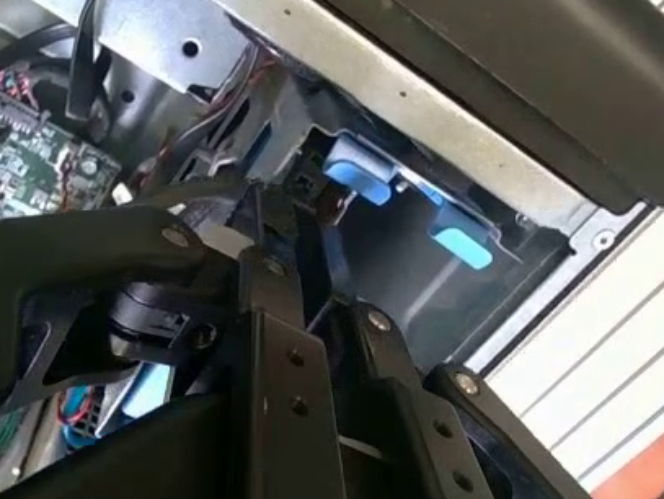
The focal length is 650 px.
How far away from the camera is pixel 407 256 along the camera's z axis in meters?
0.226

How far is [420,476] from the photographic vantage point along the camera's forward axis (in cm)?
8.4

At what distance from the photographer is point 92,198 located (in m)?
0.286

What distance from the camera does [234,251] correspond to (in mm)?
120

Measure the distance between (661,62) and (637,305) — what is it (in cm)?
27.6

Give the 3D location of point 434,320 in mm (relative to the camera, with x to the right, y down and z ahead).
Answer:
(31, 22, 199)

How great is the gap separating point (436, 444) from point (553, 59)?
0.273 feet

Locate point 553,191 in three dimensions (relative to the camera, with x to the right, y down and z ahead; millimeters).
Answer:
(49, -13, 149)

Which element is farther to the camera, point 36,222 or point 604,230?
point 604,230

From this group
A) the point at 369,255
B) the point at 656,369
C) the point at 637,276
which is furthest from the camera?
the point at 656,369

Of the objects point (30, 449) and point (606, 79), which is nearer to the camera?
point (606, 79)

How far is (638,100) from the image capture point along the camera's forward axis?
0.141 meters

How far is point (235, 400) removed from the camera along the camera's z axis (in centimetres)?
8.2

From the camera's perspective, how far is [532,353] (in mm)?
393

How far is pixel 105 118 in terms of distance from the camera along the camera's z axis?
0.887ft

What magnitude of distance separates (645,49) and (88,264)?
118 millimetres

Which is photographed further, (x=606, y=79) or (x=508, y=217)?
(x=508, y=217)

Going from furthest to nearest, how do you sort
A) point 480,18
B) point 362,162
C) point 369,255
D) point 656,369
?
1. point 656,369
2. point 369,255
3. point 362,162
4. point 480,18

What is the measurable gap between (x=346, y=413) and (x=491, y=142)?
0.221ft

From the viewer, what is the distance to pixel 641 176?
0.148 m

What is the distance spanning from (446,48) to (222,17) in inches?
3.26

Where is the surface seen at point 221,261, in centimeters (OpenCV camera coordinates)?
(-2.0, 0.2, 11.5)

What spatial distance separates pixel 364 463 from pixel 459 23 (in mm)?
84
